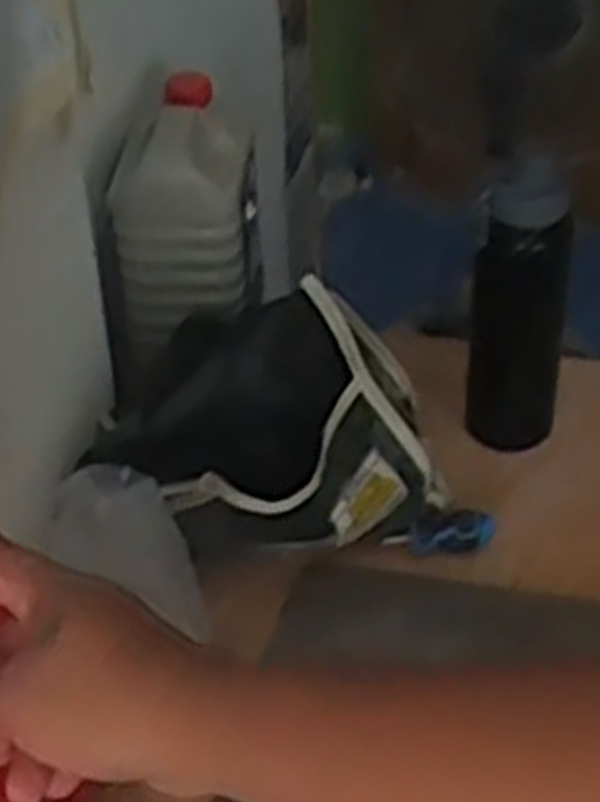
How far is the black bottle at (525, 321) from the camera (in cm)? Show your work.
Edges: (531, 157), (504, 451)
Physical size ≈ 24.4 cm
Apparent size = sqrt((531 - 504)^2 + (451 - 157)^2) = 295 px
Focal length ≈ 1340 px
Distance from the camera = focal length * physical size / apparent size = 1340 * 24.4 / 295 = 110.8 cm
